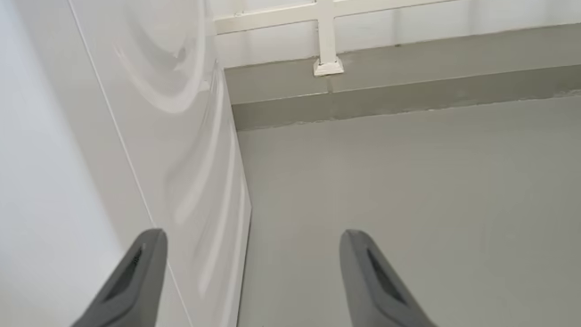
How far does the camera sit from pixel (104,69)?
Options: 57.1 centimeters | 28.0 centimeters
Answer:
28.0 centimeters
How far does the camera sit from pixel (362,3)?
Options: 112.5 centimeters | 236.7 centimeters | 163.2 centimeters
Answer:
112.5 centimeters
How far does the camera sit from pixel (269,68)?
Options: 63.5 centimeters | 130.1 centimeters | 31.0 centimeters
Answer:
130.1 centimeters
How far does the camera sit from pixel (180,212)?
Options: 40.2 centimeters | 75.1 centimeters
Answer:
40.2 centimeters
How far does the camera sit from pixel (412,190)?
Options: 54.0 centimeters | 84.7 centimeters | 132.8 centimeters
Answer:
84.7 centimeters
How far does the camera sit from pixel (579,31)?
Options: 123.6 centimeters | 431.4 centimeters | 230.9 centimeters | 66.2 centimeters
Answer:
123.6 centimeters
